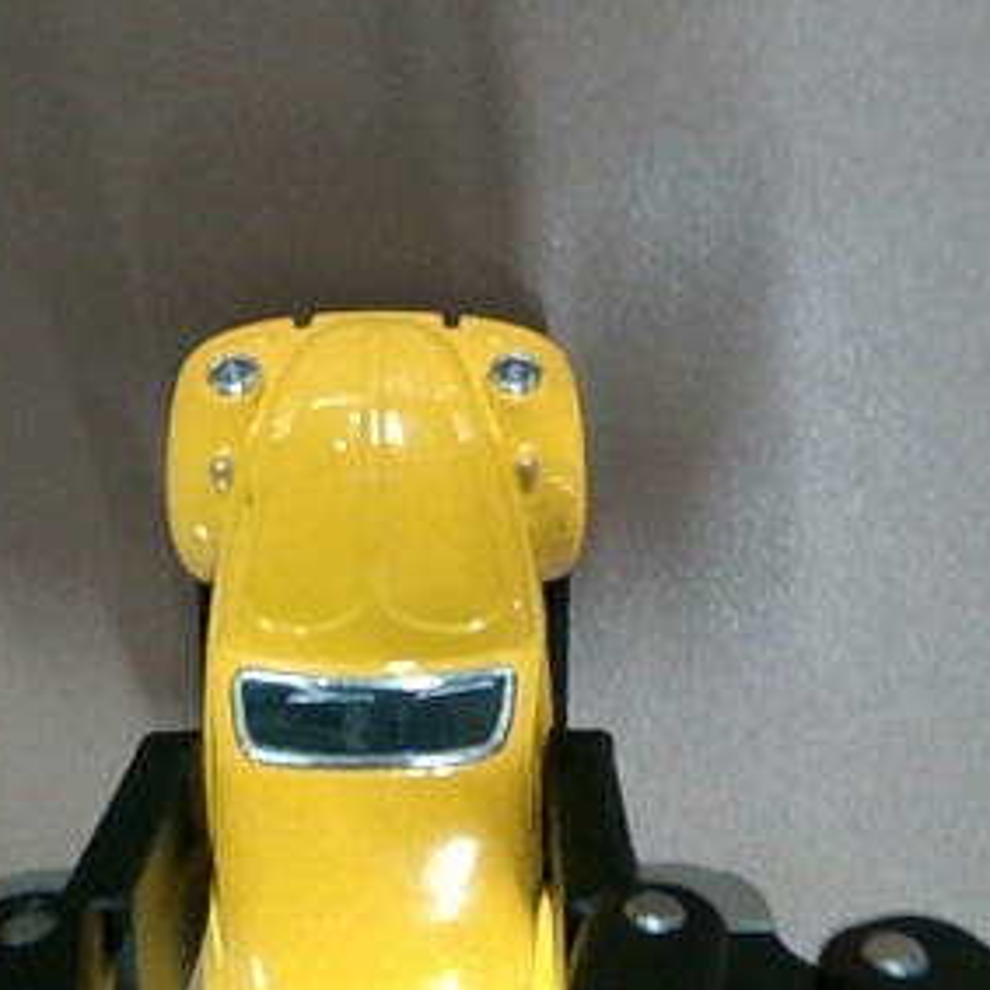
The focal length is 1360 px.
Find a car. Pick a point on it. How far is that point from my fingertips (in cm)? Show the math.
Where the fingertips would meet: at (377, 795), depth ~ 16.4 cm
Car: at (379, 736), depth ~ 12.9 cm
Forward = object depth - fingertip depth = 12.9 - 16.4 = -3.5 cm
Right of the fingertips ~ 0.3 cm
Down from the fingertips ~ -1.9 cm
Straight-line distance = sqrt(forward**2 + right**2 + down**2) = sqrt((-3.5)**2 + 0.3**2 + (-1.9)**2) = 4.0 cm
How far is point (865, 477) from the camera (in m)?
0.163
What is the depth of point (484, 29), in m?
0.151
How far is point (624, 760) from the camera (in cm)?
17.1
